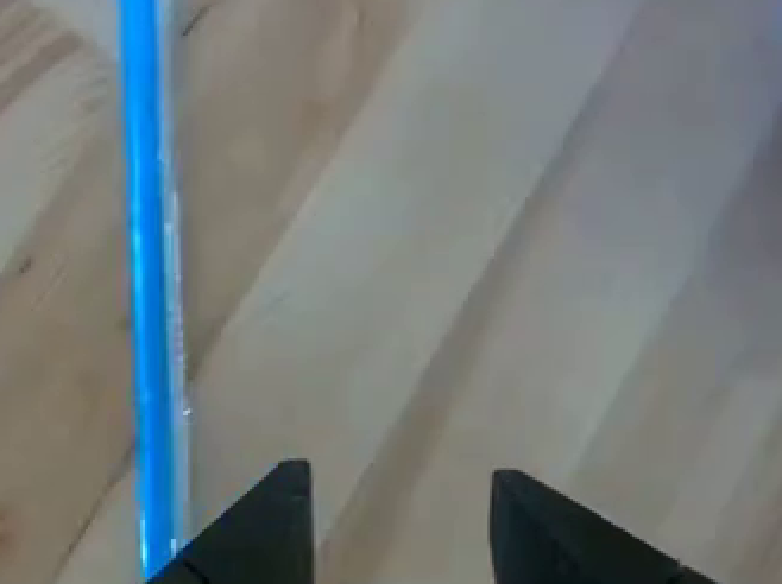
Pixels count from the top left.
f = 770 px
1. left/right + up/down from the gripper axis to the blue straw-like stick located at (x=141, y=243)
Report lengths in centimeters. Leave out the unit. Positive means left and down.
5.1, -2.5
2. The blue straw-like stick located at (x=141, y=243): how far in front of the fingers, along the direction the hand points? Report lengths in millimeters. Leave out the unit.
58
